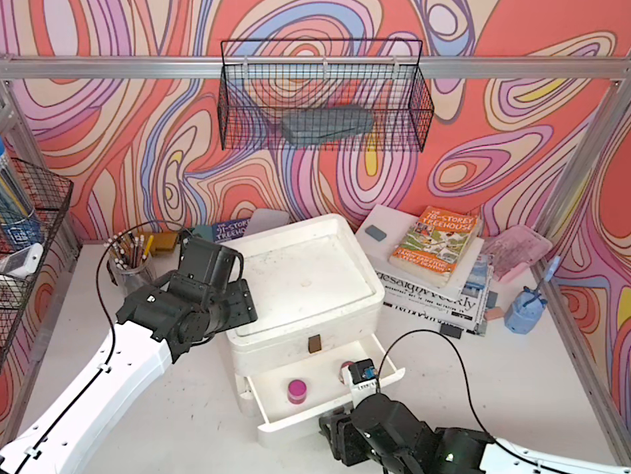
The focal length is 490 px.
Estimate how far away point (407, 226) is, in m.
1.12
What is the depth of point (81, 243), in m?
1.24
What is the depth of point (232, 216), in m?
1.21
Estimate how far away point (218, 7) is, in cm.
85.9
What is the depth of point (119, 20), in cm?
86.6
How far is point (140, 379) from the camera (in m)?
0.50
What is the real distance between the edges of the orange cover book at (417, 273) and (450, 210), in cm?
19.6
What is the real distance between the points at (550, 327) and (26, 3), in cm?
120.0
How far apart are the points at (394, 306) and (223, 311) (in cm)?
53.8
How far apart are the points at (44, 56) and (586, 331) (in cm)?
125.1
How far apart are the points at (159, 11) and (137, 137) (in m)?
0.27
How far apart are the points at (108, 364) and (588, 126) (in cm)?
106.5
